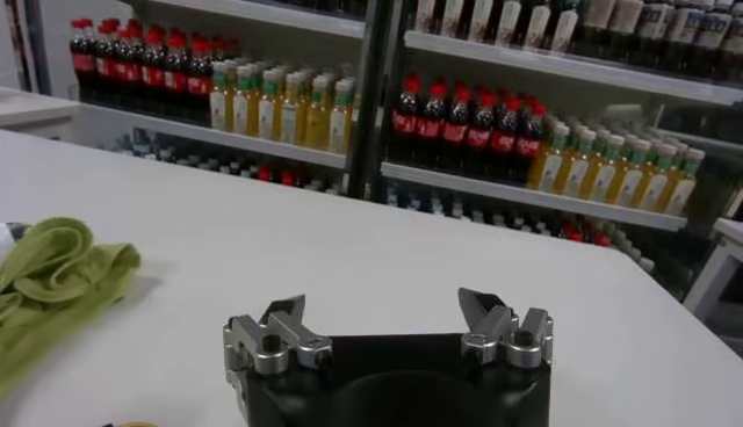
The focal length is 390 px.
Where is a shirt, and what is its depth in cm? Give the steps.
Position in the image: (45, 279)
Endpoints: (8, 254), (73, 331)
Size in the image = sqrt((73 - 8)^2 + (331 - 254)^2) = 101 px
Physical size ≈ 7.7 cm
Distance = focal length * physical size / size in the image = 390 * 7.7 / 101 = 29.7 cm
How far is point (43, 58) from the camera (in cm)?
171.2
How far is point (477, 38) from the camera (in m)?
1.01
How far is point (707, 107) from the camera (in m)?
1.08
